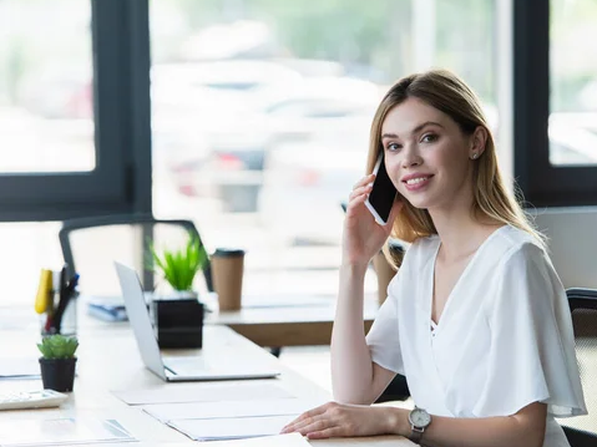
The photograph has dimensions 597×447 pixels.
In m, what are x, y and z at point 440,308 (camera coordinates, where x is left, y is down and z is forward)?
(-0.26, 0.16, 3.31)

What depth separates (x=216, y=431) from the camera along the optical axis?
2.86 m

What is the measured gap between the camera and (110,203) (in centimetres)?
676

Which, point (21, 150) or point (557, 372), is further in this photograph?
point (21, 150)

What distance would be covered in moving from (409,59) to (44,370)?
3889mm

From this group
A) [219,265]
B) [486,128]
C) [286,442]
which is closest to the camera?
[286,442]

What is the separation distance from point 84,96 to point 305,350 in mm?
1353

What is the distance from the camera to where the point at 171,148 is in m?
6.81

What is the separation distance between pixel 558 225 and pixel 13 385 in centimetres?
199

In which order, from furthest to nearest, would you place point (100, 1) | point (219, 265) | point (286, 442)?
point (100, 1) > point (219, 265) > point (286, 442)

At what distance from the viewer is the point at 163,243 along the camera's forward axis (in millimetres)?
5797

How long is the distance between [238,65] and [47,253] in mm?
1010

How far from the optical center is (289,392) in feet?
11.0

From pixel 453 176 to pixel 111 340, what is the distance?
1287mm

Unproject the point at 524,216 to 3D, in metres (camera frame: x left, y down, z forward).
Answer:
(-0.43, -0.01, 3.42)

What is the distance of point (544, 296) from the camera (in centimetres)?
303

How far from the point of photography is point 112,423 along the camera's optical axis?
2990mm

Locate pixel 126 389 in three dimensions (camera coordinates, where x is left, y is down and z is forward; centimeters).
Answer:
(33, 32, 345)

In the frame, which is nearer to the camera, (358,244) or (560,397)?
(560,397)

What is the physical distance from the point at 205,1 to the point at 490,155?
359cm

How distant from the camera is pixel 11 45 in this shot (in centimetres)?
668

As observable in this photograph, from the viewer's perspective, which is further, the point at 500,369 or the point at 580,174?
the point at 580,174

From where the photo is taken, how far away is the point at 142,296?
362 centimetres
